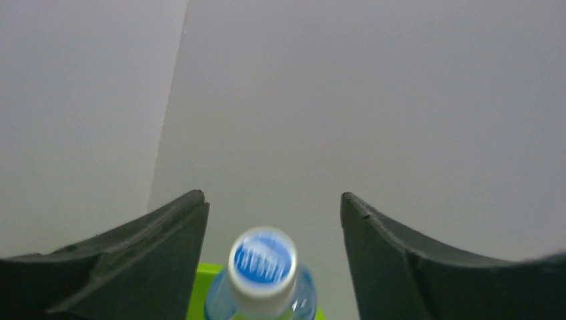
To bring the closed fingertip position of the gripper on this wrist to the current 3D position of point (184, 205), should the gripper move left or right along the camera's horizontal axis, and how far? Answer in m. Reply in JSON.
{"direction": "left", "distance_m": 0.034}

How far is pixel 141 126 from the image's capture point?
1.436 feet

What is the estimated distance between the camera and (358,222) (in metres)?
0.111

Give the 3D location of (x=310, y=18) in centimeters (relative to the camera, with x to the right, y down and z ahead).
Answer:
(3.8, -19.5, 38.4)

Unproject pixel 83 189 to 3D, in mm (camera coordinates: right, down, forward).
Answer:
(-262, 34, 380)

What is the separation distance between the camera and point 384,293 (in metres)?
0.083

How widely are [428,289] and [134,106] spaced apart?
17.31 inches

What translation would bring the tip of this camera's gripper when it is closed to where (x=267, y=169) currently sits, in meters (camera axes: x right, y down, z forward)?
(-0.016, -0.009, 0.301)

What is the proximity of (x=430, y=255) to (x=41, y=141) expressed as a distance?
0.374 metres

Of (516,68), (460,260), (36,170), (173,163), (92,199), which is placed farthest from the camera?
(173,163)

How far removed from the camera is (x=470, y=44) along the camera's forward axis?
0.339 meters

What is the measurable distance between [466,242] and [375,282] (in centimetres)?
37.6

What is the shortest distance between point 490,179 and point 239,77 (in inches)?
14.43

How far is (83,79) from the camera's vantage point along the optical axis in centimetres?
32.0

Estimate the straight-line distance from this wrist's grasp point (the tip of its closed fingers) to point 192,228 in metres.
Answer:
0.043

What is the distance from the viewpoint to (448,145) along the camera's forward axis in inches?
14.52

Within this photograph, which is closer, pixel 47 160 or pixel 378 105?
pixel 47 160

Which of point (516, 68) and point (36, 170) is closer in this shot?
point (36, 170)

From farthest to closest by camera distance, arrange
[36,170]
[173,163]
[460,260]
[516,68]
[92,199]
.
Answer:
[173,163] > [92,199] > [516,68] > [36,170] > [460,260]

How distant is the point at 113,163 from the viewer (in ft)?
1.351

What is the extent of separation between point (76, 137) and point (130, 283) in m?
0.340

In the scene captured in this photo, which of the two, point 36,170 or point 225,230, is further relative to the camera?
point 225,230

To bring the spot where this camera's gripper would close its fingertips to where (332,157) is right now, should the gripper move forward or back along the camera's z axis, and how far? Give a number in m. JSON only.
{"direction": "forward", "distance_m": 0.267}

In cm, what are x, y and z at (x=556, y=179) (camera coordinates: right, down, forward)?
(33.3, 1.9, 34.6)

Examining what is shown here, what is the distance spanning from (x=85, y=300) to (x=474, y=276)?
0.074 metres

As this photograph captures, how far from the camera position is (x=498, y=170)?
359 millimetres

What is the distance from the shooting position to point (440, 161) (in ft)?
1.230
